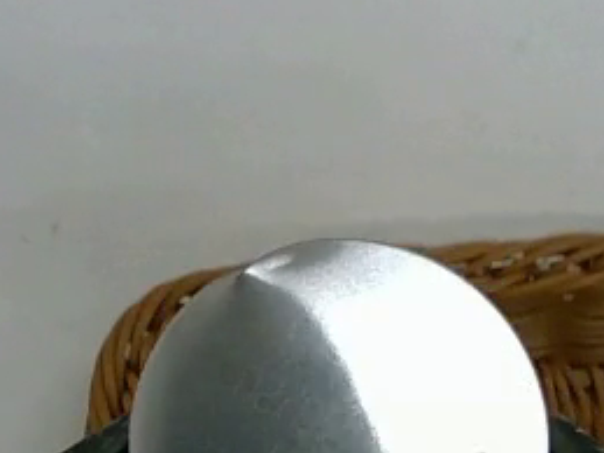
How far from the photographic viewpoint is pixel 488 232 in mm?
337

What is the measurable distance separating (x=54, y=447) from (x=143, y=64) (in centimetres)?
15.4

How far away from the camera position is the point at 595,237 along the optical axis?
267 millimetres

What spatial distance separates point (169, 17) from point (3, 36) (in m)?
0.065

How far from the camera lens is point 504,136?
0.356 m

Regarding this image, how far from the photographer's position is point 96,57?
1.225ft

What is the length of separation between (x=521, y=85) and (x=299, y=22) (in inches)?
3.66

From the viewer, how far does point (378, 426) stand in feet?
0.408

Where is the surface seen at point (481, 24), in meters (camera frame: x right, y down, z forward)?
(0.074, -0.082, 0.381)

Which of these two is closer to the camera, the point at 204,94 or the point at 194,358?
the point at 194,358

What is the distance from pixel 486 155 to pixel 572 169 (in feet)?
0.111

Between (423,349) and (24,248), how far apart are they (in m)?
0.237

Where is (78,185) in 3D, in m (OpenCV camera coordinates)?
(-0.082, -0.014, 0.347)

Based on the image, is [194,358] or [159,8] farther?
[159,8]

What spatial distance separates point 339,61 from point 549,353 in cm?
14.7

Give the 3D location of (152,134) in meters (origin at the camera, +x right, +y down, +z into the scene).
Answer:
(-0.056, -0.034, 0.357)

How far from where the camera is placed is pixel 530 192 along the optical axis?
345 millimetres

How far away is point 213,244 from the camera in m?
0.336

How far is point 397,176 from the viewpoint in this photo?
0.348 meters

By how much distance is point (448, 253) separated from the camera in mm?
264
